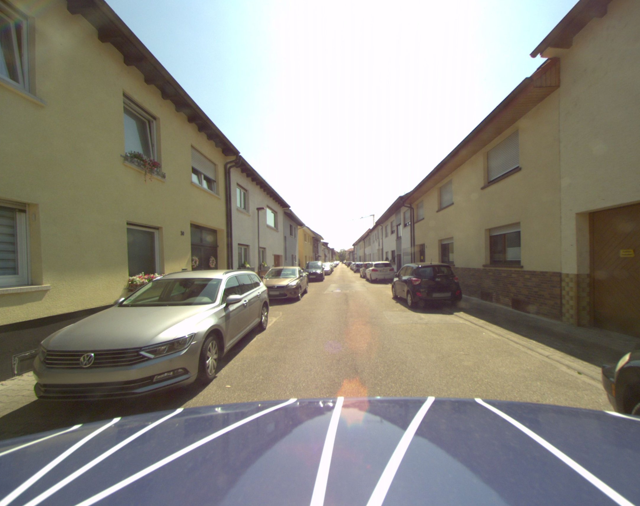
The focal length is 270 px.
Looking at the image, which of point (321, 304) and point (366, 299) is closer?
point (321, 304)

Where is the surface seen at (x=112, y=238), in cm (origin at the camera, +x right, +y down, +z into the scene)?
(-425, -29, 591)

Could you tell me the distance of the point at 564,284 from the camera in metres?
5.63

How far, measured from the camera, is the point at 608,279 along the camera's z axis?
4.91 m

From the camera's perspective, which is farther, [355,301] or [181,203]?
[355,301]

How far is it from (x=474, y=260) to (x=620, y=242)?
16.8 feet

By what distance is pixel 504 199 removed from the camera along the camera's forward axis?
25.9 feet

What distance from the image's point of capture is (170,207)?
7833mm

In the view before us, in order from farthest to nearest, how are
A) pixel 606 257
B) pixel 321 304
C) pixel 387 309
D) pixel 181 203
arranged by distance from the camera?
pixel 321 304
pixel 387 309
pixel 181 203
pixel 606 257

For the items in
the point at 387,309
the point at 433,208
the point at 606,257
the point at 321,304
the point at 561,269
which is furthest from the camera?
the point at 433,208

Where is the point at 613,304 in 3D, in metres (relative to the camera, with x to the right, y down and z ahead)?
(5.81, 1.02, 4.79)

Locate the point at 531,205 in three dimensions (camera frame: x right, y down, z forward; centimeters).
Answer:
(562, -124, 672)

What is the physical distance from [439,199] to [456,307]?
727 centimetres

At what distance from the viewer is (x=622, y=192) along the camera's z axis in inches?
173

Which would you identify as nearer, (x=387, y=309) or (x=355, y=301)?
(x=387, y=309)

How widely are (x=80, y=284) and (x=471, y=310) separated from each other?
9803mm

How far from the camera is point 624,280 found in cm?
461

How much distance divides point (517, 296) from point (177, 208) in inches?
396

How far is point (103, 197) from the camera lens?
226 inches

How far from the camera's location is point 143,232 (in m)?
6.93

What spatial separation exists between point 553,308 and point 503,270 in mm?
2131

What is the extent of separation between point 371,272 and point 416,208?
5.55m

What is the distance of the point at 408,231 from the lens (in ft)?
64.0
